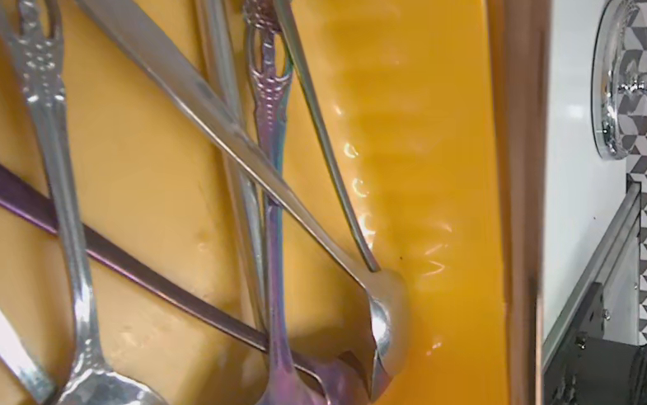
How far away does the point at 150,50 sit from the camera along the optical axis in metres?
0.17

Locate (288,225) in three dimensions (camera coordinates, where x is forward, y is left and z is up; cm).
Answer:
(21.8, 1.0, -0.9)

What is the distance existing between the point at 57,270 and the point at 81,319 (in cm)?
1.3

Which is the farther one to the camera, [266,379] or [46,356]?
[266,379]

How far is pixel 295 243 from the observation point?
8.72 inches

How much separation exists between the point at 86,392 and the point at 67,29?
0.09 m

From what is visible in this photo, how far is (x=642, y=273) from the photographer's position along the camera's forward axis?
26.52 inches

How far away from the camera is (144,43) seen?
0.570ft

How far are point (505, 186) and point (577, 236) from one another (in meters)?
0.48

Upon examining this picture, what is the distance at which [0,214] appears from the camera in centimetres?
15.5

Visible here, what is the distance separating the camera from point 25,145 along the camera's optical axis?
0.518 feet

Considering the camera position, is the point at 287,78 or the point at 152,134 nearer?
the point at 152,134

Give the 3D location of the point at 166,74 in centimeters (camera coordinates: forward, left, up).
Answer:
(17.9, 3.9, 3.2)

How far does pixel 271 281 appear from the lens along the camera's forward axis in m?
0.21

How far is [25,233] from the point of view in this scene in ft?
0.52

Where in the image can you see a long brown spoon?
[506, 144]
